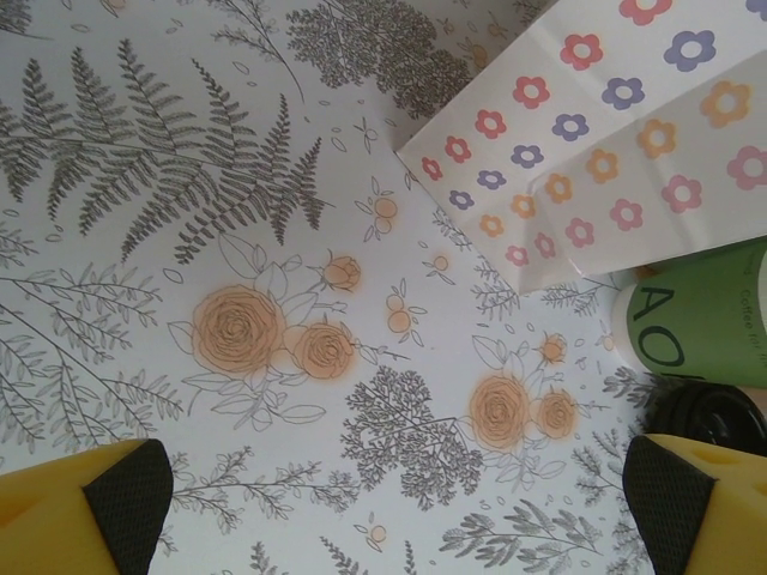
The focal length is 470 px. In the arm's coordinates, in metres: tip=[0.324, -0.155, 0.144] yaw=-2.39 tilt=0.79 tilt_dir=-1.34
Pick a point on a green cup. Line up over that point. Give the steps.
Green cup: pixel (690, 320)
Where the gripper would land: (265, 422)
Offset right in the picture ≈ 0.216 m
Offset up in the picture ≈ 0.047 m
Picture right, in the arm's axes = (cos(yaw), sin(yaw)) = (cos(-2.39), sin(-2.39)) = (-0.731, -0.683)
Picture up, in the arm's axes = (-sin(yaw), cos(yaw)) = (0.683, -0.731)
Move = offset right × picture right + offset up × picture up = 0.216 × (-0.731, -0.683) + 0.047 × (0.683, -0.731) = (-0.126, -0.182) m
Goal = tip + move = (0.324, -0.155) + (-0.126, -0.182) = (0.198, -0.337) m
Length of the move = √((-0.126)² + (-0.182)²) = 0.221 m
Lined up before the move (within 0.02 m)? 0.221 ≥ 0.02, so no
